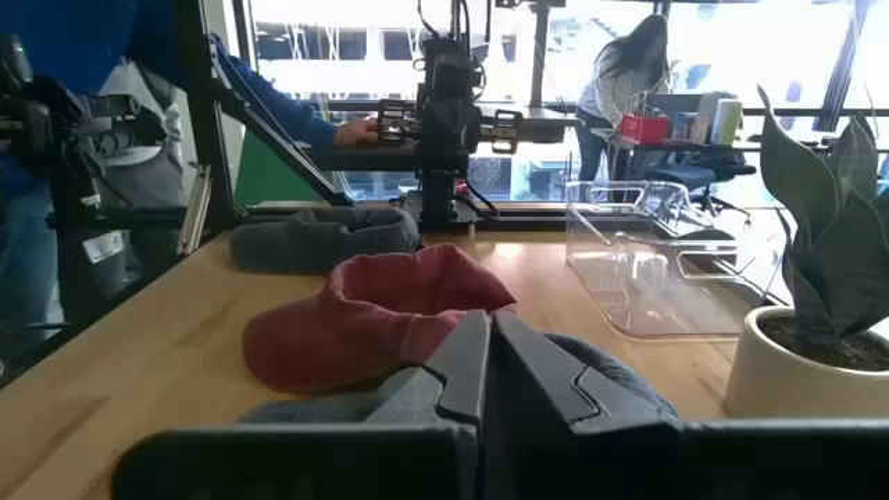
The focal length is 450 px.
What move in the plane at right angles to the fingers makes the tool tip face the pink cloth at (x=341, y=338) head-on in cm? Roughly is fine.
10 centimetres left; 14 centimetres down
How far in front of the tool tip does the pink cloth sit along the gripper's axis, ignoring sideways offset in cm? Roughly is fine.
22 centimetres
